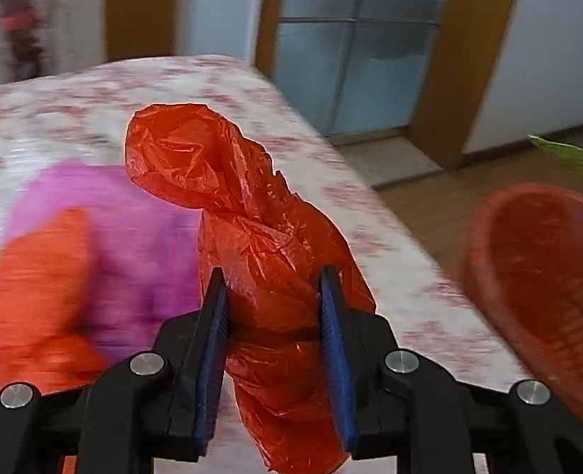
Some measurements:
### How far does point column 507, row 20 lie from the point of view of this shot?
132.5 centimeters

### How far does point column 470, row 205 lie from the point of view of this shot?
168.3 centimeters

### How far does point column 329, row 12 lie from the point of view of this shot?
134.8 centimeters

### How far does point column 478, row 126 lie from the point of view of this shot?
173.9 centimeters

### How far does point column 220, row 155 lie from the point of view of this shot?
12.7 centimeters

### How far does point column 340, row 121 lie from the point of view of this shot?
173.8 centimeters

